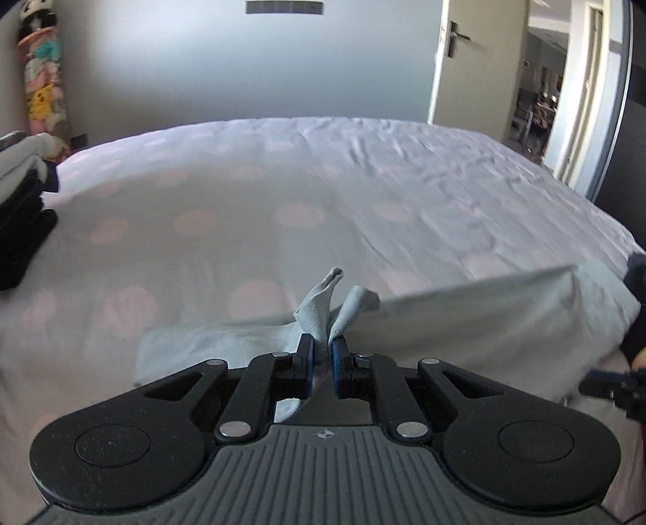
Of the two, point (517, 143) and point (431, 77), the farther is point (517, 143).
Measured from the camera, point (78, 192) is 0.5 m away.
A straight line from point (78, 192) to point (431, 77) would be 1.9 m long.
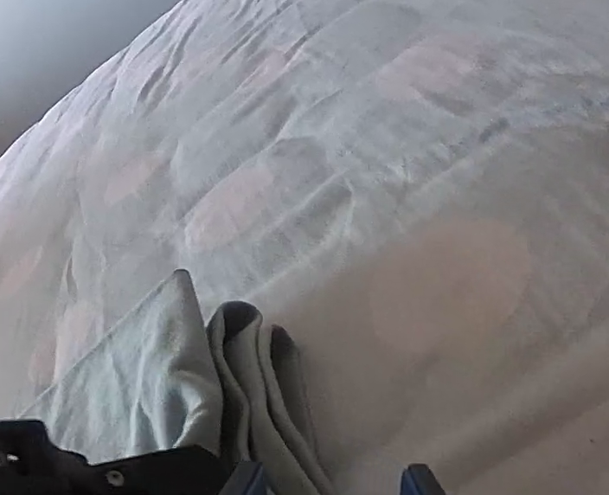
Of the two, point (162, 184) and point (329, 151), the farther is point (162, 184).
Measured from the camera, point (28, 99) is 1.9 m away.
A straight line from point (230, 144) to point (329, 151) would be 0.1 m long.
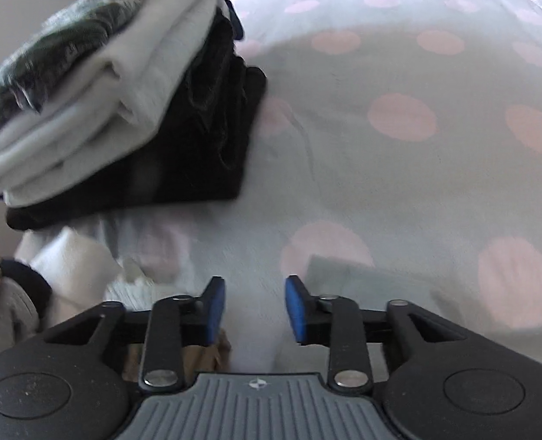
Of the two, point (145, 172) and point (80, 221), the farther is point (80, 221).
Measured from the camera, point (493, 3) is 0.4 m away.
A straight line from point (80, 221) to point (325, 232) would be 0.3 m long.
